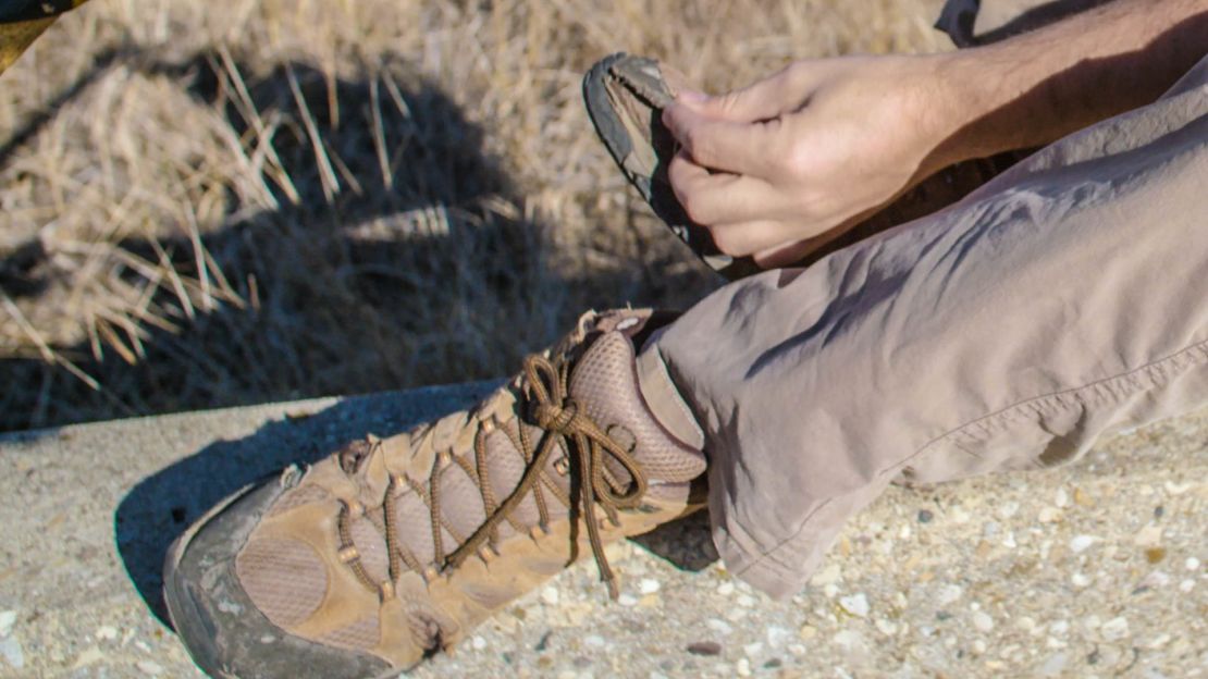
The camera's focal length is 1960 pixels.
How far off is the boot laces seen at (533, 482) from whoever took this picture in inches? Return JSON. -> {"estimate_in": 31.5}
In three-dimensional space, how far apart are the brown hiking boot seen at (440, 517) and the boot laces seen at (533, 482) in inches? Return JSON. -> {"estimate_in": 1.8}
What's the range from the camera to the brown hiking boot seen at (440, 517) in inches? Return JSON. -> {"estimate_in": 32.1}
